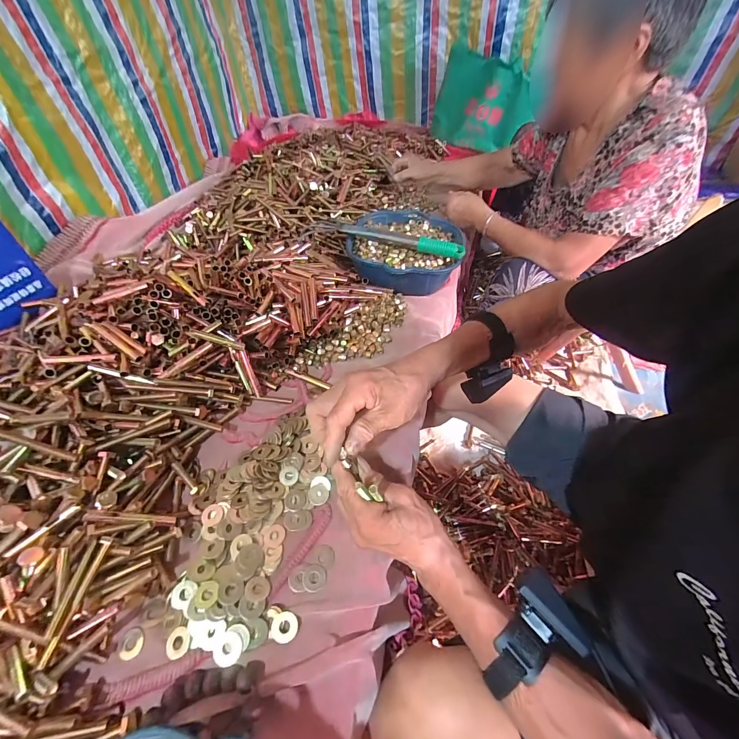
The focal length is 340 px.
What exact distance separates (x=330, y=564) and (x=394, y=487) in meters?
0.112

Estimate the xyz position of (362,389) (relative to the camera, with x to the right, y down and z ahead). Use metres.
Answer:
(-0.006, 0.019, 0.326)

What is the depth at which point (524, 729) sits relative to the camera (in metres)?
0.268

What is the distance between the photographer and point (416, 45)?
1182mm

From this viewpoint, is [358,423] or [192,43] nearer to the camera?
[358,423]

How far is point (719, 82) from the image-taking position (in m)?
1.057

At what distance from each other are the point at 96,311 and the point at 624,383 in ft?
4.353

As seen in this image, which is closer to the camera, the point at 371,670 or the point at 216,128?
the point at 371,670

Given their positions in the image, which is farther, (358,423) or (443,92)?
(443,92)

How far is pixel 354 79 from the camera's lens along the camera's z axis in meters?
1.241

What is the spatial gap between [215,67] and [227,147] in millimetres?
227

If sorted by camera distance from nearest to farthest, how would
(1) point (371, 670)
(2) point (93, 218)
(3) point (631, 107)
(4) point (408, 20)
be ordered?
(1) point (371, 670)
(3) point (631, 107)
(2) point (93, 218)
(4) point (408, 20)

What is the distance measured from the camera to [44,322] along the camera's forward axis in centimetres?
59.1

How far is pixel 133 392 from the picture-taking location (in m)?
0.445

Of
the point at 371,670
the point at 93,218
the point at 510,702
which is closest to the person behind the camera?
the point at 510,702

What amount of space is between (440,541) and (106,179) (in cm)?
117.1

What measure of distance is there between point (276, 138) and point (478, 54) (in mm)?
766

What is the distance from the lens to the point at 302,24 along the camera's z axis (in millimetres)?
1130

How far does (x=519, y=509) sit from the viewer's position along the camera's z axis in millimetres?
704

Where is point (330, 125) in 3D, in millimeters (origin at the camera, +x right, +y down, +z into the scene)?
(-155, -958, 1318)

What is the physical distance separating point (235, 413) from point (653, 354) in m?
0.553

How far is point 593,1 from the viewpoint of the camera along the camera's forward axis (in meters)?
0.549

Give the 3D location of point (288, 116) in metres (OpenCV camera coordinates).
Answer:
(-0.330, -1.030, 1.365)
